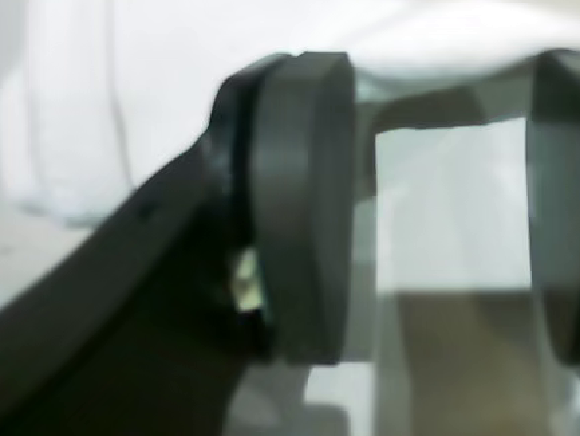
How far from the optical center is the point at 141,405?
0.257ft

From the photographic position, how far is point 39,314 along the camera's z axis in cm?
7.5

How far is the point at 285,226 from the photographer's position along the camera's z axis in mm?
86

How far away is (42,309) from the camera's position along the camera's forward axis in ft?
0.246

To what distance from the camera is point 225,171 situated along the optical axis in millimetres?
87

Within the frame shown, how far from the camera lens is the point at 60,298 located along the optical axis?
0.076 metres

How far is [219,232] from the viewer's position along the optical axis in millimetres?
89

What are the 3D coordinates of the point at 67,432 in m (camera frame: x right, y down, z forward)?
(-0.017, 0.017, 0.068)

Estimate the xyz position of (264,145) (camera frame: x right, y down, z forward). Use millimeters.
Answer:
(-2, -8, 86)

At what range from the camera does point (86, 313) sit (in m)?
0.073

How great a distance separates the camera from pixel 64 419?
68 millimetres
